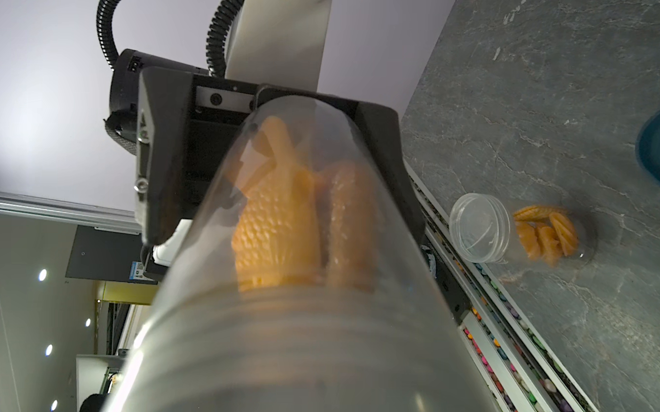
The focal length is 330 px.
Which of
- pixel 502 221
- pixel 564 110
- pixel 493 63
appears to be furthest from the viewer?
pixel 493 63

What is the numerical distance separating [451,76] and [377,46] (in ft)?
0.500

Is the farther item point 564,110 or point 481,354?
point 481,354

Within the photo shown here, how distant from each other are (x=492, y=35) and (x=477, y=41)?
3.2 cm

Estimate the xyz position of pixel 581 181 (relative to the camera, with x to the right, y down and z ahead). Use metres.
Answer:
(0.265, -0.027, 0.381)

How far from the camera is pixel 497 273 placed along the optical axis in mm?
460

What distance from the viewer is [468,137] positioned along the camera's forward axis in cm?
53.5

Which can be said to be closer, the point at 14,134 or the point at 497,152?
the point at 497,152

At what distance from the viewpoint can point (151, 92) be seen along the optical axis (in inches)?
4.23

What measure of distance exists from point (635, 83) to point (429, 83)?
13.21 inches

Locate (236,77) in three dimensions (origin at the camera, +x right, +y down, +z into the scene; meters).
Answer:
(-0.042, -0.054, 0.139)

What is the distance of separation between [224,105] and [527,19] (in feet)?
1.607

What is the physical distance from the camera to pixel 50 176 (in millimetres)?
631

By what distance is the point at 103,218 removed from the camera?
70.3 centimetres

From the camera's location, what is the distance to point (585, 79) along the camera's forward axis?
1.265ft

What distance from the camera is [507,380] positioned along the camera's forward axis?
1.433 ft

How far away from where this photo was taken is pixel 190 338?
0.230 ft

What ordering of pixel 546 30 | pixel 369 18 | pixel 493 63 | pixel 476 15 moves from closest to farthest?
pixel 546 30
pixel 493 63
pixel 476 15
pixel 369 18

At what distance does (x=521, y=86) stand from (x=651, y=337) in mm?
288

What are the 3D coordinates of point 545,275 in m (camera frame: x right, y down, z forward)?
(0.239, 0.070, 0.407)

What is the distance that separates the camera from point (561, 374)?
403 millimetres

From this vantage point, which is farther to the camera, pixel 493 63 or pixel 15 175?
pixel 15 175

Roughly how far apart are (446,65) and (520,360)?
43.9 cm
